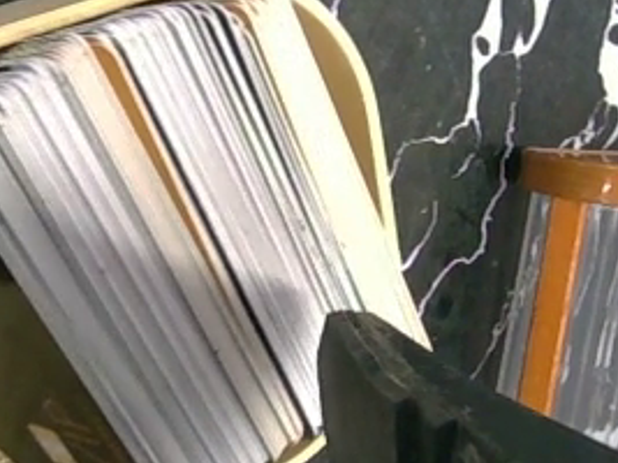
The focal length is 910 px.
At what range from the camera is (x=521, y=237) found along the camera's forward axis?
0.29 meters

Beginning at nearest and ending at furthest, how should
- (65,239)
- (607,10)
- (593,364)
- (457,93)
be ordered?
(65,239), (457,93), (607,10), (593,364)

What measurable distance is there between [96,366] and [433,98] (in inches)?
5.84

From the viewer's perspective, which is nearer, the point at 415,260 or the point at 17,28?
the point at 17,28

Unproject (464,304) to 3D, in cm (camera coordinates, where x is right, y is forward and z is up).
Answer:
(4.5, 28.3, -2.2)

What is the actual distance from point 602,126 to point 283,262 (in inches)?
7.28

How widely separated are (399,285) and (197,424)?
0.156 feet

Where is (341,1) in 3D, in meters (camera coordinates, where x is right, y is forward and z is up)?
(0.007, 0.228, 0.057)

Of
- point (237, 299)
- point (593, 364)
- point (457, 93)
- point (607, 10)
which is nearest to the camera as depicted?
point (237, 299)

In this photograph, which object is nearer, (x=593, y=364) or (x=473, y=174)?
(x=473, y=174)

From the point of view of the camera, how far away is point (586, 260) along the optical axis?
31.5cm

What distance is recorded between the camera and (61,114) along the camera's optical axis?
0.409ft

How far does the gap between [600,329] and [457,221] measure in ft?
0.29

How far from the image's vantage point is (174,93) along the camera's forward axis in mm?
135

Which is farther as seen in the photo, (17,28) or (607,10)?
(607,10)

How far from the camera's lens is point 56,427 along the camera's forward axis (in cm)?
15.5

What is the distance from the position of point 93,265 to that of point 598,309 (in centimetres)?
23.4

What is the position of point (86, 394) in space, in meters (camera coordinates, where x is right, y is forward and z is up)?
(-0.034, 0.138, -0.025)

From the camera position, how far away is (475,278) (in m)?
0.28

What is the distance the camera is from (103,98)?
0.13 meters

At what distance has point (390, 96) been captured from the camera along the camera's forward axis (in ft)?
0.81

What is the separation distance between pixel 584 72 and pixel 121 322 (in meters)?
0.20

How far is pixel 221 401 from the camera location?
0.15m
